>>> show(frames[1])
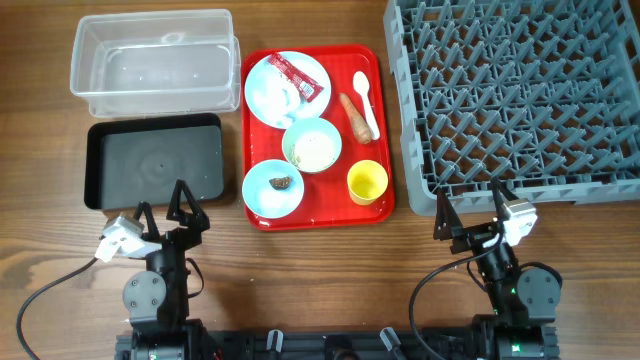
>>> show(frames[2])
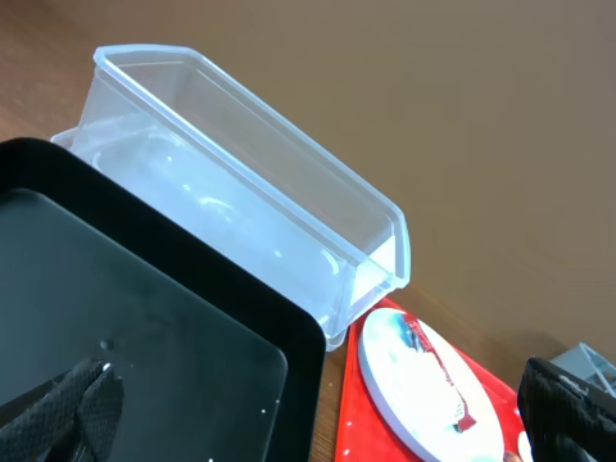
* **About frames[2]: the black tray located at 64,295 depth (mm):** 266
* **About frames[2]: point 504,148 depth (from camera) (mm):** 536
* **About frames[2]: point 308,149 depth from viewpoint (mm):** 481
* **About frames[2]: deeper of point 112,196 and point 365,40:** point 365,40
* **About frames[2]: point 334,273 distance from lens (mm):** 348
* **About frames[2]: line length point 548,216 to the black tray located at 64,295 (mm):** 567
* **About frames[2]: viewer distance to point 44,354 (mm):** 233
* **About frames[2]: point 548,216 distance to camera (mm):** 557
